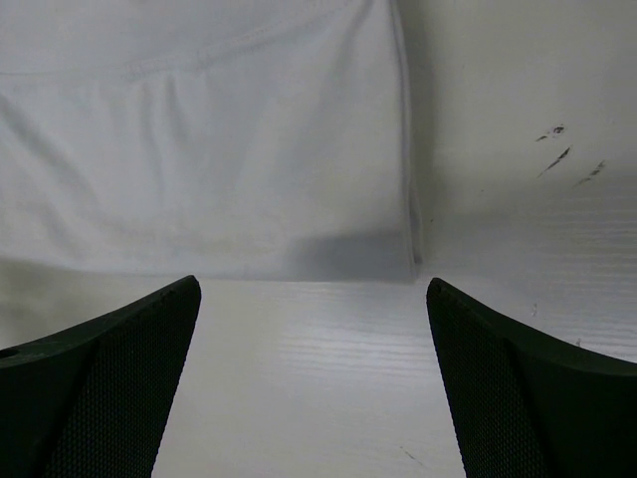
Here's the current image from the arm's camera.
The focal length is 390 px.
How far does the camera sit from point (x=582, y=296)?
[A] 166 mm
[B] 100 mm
A
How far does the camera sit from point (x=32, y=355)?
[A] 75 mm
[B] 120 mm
A
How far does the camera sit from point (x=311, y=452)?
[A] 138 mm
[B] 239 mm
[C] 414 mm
B
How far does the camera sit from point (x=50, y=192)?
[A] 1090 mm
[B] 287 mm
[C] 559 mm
B
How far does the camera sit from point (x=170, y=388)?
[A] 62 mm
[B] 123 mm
B
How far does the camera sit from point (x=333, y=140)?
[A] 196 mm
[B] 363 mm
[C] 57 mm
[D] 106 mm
A
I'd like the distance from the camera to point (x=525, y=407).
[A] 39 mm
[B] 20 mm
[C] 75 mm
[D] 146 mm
C
